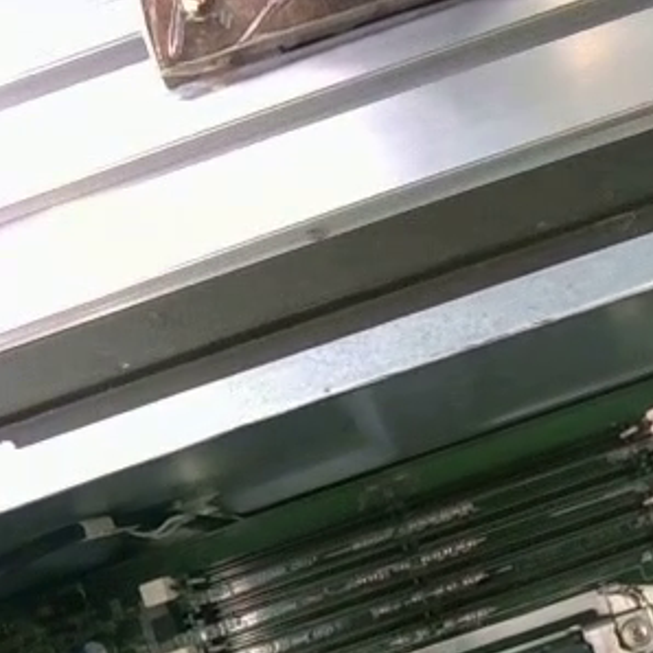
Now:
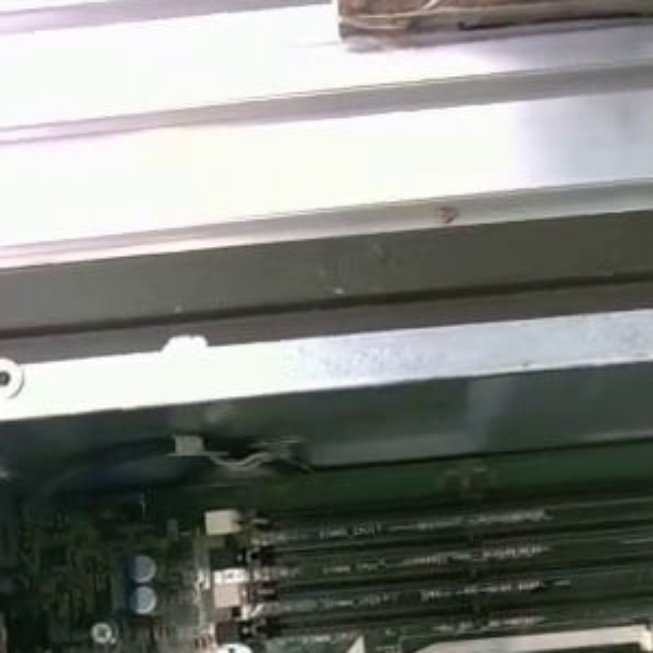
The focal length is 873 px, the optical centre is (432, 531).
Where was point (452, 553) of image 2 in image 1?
[392, 565]
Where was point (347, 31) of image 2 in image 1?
[173, 82]
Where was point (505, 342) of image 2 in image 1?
[301, 375]
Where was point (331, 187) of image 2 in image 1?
[195, 237]
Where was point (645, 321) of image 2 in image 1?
[432, 319]
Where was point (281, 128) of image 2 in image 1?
[132, 191]
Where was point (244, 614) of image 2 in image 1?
out of view
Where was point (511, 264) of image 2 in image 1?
[287, 297]
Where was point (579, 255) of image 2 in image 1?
[351, 272]
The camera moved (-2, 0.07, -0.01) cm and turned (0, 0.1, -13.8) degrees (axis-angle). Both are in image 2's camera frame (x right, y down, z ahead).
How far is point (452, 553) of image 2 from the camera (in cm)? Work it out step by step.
Match in image 1: (392, 565)
Lens distortion: small
Without the rotation = (392, 565) rotated by (0, -0.1, 13.8) degrees = (384, 554)
Shift in x = 384 − 452 = -68 px
Pixels from centre = 384 − 432 = -48 px
Depth = (focal length × move right − pixels from centre × move ahead) / shift = (873 × (-2) − (-48) × (-0.01)) / (-68) = (-1746 − 0.48) / (-68) = -1746.48 / (-68) = 25.7 cm
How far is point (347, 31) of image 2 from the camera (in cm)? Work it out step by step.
Match in image 1: (173, 82)
Lens distortion: small
Without the rotation = (173, 82) rotated by (0, -0.1, 13.8) degrees = (286, 33)
Shift in x = 286 − 347 = -61 px
Pixels from centre = 286 − 432 = -146 px
Depth = (focal length × move right − pixels from centre × move ahead) / shift = (873 × (-2) − (-146) × (-0.01)) / (-61) = (-1746 − 1.46) / (-61) = -1747.46 / (-61) = 28.6 cm
